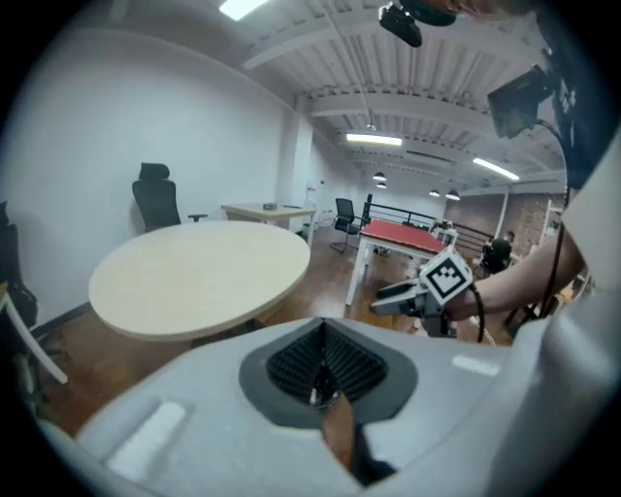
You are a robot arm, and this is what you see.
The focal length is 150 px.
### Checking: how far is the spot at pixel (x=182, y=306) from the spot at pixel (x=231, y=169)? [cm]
Looks like 187.9 centimetres.

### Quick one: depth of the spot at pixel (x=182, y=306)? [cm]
The camera is 24.0 centimetres from the spot at pixel (x=182, y=306).

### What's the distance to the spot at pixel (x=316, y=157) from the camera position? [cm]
That's 313.6 centimetres.

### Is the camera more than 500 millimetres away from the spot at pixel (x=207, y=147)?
Yes.

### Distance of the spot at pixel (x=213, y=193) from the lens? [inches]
I'd estimate 58.5 inches.

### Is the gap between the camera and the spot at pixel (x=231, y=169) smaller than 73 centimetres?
No.

